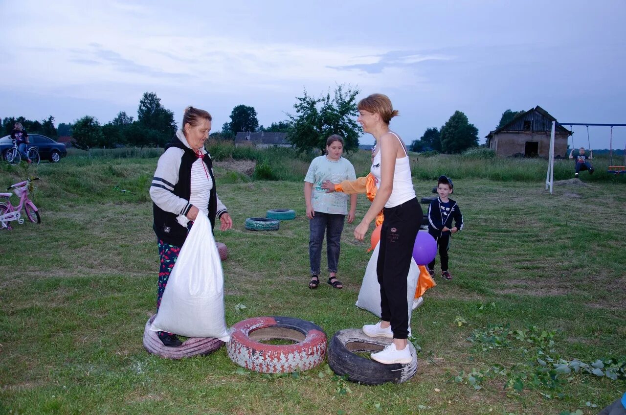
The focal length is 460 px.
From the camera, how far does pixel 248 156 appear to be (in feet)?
77.4

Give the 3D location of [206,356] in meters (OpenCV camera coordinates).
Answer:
(-0.86, 1.20, 3.70)

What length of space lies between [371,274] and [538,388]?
6.12 feet

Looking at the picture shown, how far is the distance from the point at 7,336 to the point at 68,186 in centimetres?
1081

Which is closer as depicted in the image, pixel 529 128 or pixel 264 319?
pixel 264 319

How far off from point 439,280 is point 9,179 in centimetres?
1183

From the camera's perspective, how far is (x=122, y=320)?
14.9 ft

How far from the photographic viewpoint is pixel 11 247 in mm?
7629

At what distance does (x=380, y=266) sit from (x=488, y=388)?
45.8 inches

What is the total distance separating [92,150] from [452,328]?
1161 inches

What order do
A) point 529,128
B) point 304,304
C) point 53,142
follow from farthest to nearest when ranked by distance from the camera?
point 529,128, point 53,142, point 304,304

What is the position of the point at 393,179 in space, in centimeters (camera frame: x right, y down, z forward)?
(57, -20, 324)

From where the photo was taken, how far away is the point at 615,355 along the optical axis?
3.95 metres

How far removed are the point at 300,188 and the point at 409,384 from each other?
1381 cm

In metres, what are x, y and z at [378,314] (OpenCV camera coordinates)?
(0.67, 1.09, 4.68)

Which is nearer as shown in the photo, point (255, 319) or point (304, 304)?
point (255, 319)

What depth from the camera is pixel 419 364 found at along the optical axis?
374cm

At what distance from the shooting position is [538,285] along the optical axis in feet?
20.8

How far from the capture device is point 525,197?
48.6 feet

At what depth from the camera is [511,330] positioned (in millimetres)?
4461

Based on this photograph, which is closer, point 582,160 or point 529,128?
point 582,160

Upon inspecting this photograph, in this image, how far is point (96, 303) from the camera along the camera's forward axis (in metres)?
4.98

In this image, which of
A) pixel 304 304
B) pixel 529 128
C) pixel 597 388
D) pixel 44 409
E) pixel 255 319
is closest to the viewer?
pixel 44 409
